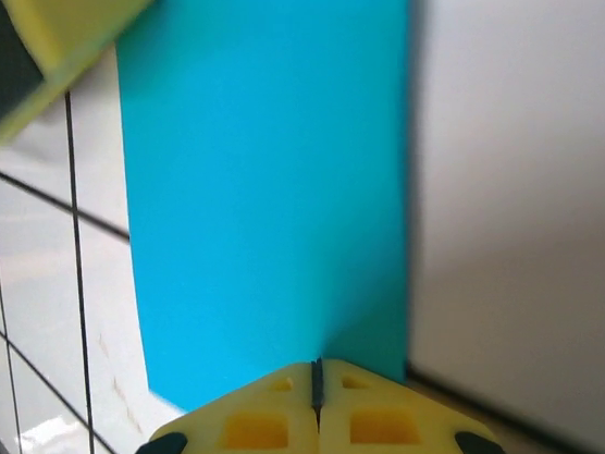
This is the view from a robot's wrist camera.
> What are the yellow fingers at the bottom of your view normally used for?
Gripping and picking things up
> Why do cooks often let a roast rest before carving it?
Resting helps the meat keep its juices, so it stays moist when it is cut.
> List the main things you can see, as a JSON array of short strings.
["flat blue object", "yellow gripper fingers", "white tiles with dark lines", "blurry yellow and dark object", "plain pale grey surface"]
> If I'm looking through this camera, how far away is the spot at pixel 435,173?
~2.8 inches
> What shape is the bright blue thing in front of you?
It looks roughly rectangular, with straight edges.
> From this vantage point, how far off is the sheet @ 267,181?
~3.8 inches
> I need to know which of the spot at pixel 370,372 and the spot at pixel 133,39 is farther from the camera.
the spot at pixel 133,39
